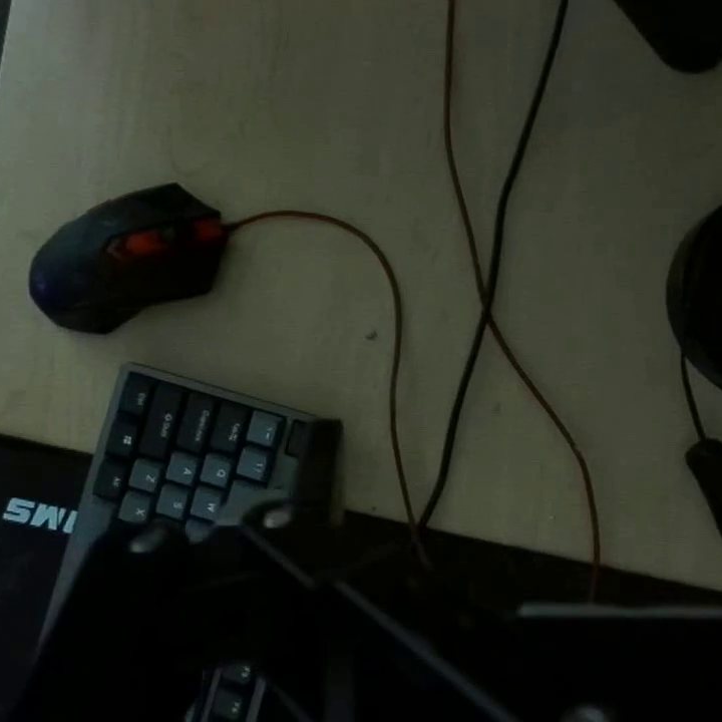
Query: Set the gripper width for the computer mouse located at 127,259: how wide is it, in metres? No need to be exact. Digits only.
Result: 0.06
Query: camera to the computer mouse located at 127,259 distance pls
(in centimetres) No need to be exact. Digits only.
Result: 41
